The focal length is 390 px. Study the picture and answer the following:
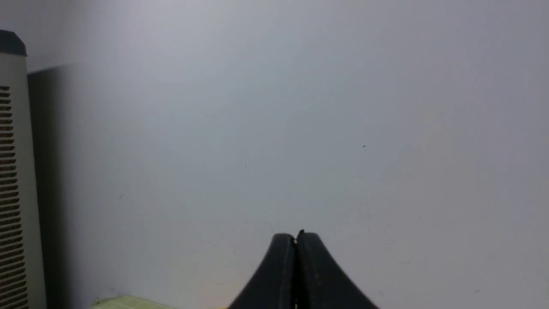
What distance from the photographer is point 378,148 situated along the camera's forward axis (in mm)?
590

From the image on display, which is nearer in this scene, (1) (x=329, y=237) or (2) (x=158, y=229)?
(1) (x=329, y=237)

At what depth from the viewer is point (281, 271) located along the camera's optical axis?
0.092 metres

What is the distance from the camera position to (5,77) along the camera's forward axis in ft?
3.018

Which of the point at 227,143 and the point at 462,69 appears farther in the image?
the point at 227,143

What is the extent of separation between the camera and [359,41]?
1.864 feet

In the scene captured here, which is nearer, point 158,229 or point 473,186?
point 473,186

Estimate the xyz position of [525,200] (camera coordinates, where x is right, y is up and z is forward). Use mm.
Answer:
(320, -51, 517)

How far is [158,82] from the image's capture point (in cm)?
79.7

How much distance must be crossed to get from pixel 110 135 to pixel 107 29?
0.234m

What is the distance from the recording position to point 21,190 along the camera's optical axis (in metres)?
0.990

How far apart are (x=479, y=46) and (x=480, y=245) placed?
0.903 ft

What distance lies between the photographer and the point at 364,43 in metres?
0.566

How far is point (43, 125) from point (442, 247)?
3.274ft

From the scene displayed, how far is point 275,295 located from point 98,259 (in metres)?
1.083

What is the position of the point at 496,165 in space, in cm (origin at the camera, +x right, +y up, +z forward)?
(28.3, -0.6, 51.8)

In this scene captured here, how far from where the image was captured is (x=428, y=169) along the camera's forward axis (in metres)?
0.562
